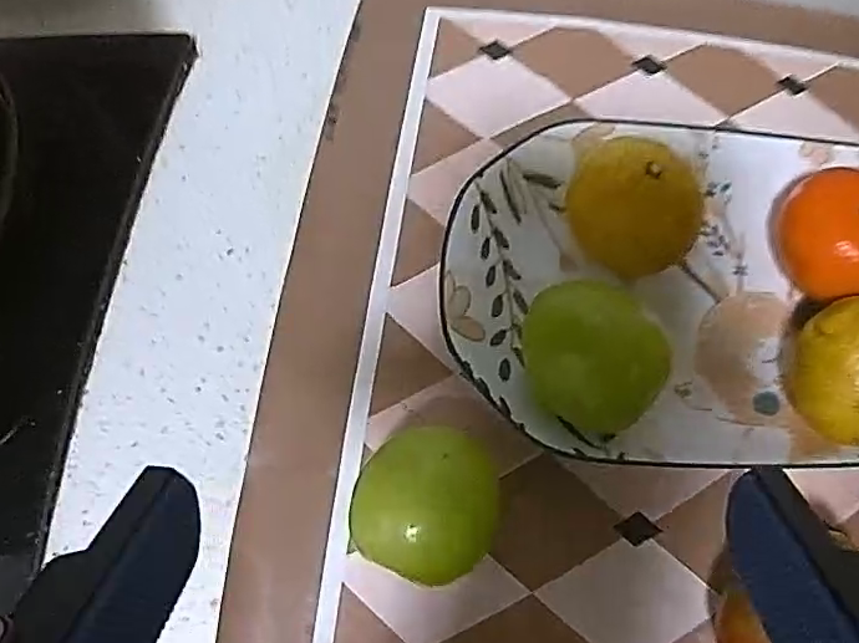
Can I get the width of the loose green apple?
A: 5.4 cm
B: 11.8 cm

A

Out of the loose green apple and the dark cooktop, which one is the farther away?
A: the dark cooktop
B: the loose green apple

A

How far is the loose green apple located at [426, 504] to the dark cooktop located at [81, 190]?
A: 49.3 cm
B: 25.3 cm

B

